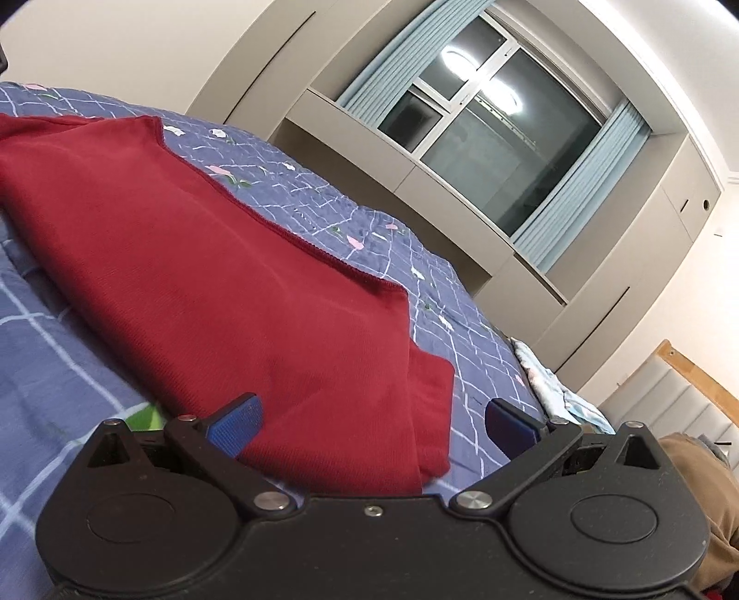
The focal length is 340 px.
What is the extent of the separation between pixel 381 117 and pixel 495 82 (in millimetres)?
981

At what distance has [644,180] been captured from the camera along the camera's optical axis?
1.613 meters

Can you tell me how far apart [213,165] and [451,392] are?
1.536 feet

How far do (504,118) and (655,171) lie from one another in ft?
3.800

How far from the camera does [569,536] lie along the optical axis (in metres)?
0.042

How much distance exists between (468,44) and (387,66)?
28.04 inches

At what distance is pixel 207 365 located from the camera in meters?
0.140

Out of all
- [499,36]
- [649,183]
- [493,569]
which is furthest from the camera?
[499,36]

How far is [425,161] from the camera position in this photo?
7.250 feet

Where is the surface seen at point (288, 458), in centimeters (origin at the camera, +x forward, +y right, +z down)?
(12.9, -3.5, 5.7)

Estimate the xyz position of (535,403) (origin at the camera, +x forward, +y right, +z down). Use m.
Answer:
(0.504, 0.259, 0.136)

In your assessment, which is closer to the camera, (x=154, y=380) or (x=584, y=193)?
(x=154, y=380)

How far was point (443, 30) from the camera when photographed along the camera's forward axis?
1617mm

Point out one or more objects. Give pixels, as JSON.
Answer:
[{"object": "tan sleeve", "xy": [710, 486]}, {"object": "curtained window", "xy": [485, 138]}, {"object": "bedspread", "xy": [55, 360]}, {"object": "light patterned pillow", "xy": [549, 383]}]

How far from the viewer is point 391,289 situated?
363 millimetres

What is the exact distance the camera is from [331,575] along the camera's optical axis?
1.53 inches

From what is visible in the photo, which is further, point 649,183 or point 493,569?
point 649,183

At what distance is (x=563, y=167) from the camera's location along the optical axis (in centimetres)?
219.1
